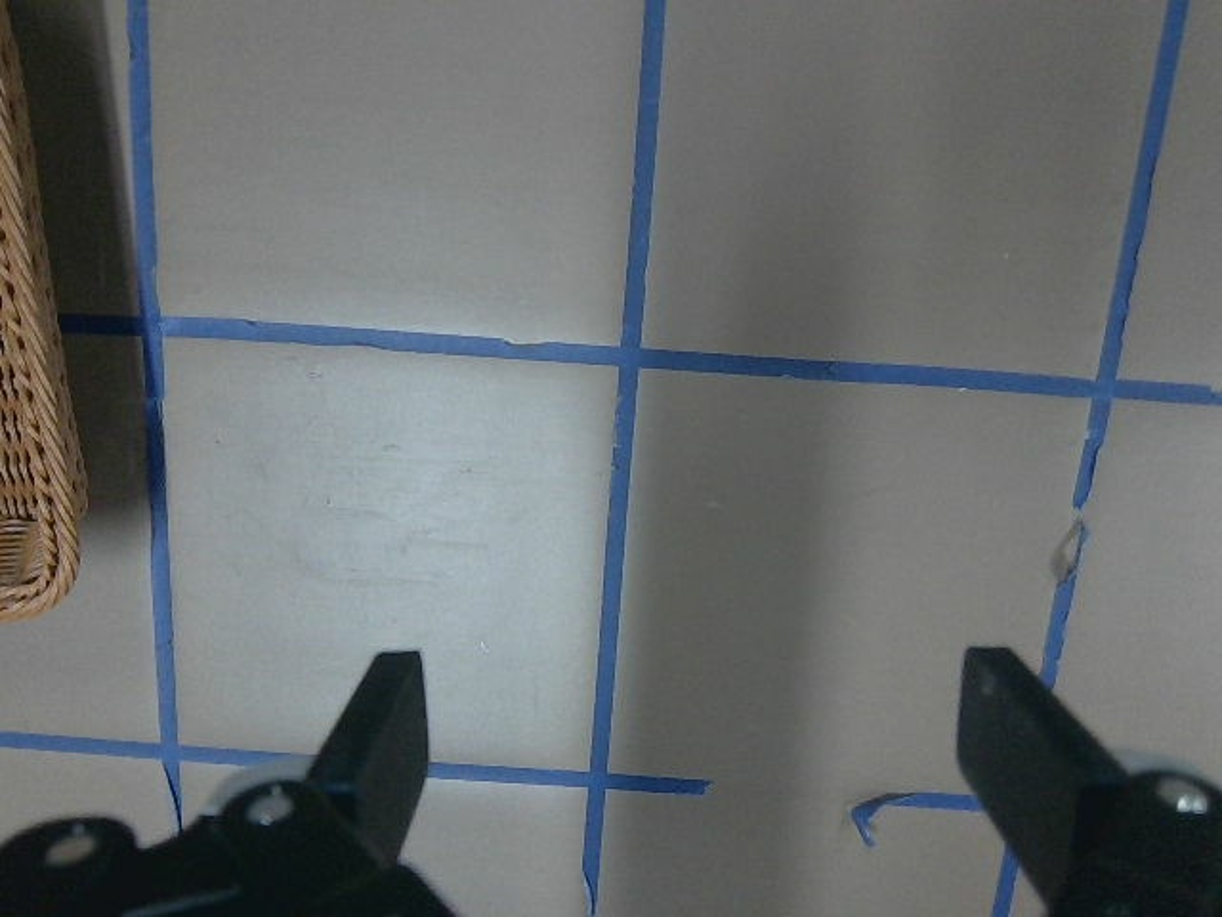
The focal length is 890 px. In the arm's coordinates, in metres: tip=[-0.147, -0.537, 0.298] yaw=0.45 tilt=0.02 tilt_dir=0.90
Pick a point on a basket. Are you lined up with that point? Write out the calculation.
Basket: pixel (41, 447)
Going straight down, the gripper lands at: (652, 415)
Offset right in the image ≈ -0.278 m
Offset up in the image ≈ -0.001 m
Image right, in the arm's axes = (cos(yaw), sin(yaw)) = (cos(0.45), sin(0.45)) = (0.900, 0.435)
Image up, in the arm's axes = (-sin(yaw), cos(yaw)) = (-0.435, 0.900)
Move = offset right × image right + offset up × image up = -0.278 × (0.900, 0.435) + (-0.001) × (-0.435, 0.900) = (-0.250, -0.122) m
Target = tip + move = (-0.147, -0.537) + (-0.250, -0.122) = (-0.397, -0.659) m
Length of the move = √((-0.250)² + (-0.122)²) = 0.278 m
Lined up (within 0.02 m)? 0.278 ≥ 0.02, so no
